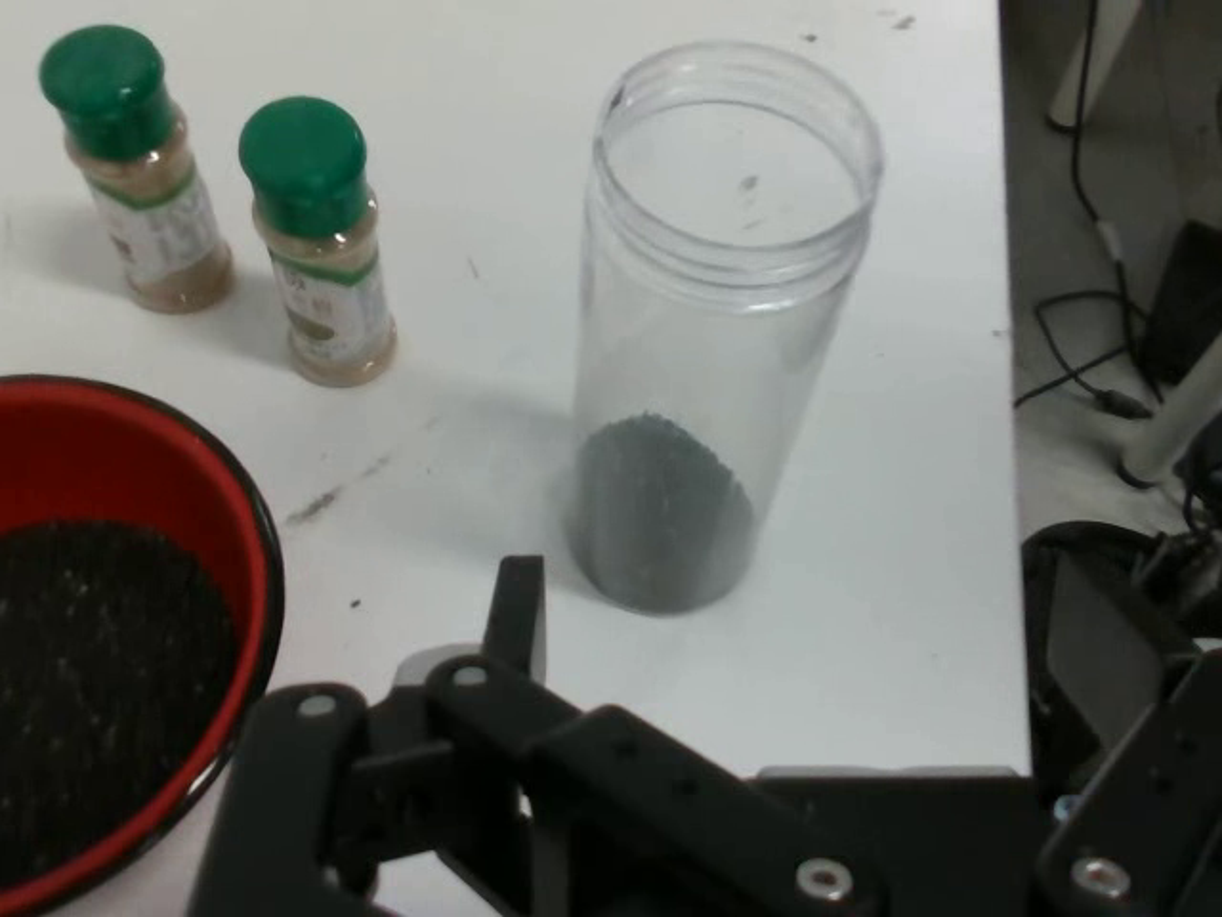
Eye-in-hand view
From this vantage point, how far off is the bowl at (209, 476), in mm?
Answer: 331 mm
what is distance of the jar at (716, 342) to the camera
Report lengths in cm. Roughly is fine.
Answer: 26 cm
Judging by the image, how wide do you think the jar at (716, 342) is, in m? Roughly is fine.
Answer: 0.06 m
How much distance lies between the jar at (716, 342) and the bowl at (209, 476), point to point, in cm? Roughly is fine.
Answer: 16 cm
